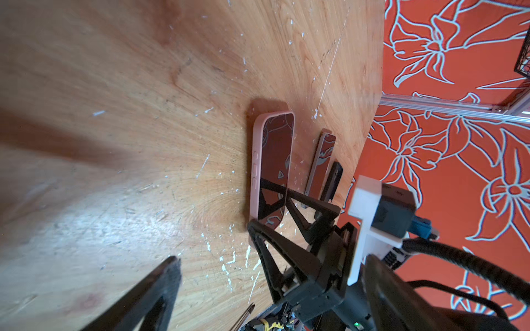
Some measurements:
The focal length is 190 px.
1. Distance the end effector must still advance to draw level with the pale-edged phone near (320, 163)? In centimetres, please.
26.5
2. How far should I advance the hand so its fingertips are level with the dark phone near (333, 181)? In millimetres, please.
361
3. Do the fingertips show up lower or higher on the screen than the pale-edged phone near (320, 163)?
lower
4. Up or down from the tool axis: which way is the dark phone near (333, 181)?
down
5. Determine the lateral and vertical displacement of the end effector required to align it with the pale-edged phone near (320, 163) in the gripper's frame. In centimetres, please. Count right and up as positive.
10.5, -8.5
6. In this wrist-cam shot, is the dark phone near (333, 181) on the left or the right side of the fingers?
right
